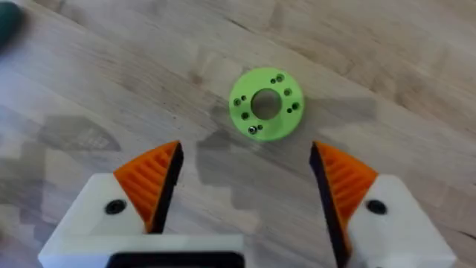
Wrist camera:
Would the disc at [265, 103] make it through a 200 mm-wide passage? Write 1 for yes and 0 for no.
1
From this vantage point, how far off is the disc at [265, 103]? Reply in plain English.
The depth of the disc at [265, 103] is 34.1 cm.
